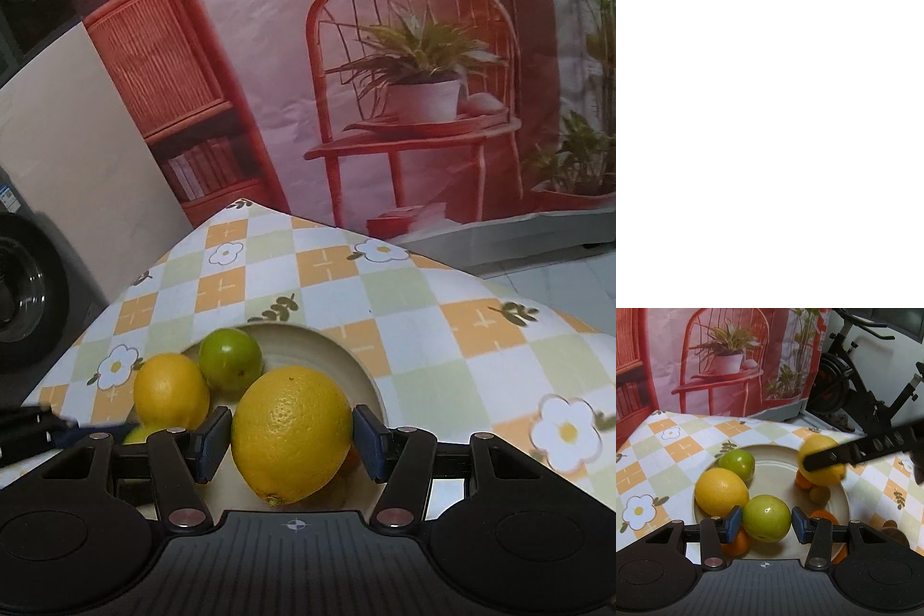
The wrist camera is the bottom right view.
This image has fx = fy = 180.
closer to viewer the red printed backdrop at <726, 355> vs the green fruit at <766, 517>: green fruit
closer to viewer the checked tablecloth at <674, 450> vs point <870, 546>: point <870, 546>
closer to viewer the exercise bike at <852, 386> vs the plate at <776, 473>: plate
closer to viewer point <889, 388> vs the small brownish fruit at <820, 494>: small brownish fruit at <820, 494>
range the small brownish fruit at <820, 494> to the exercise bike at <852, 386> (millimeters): 1206
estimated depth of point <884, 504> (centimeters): 25.7
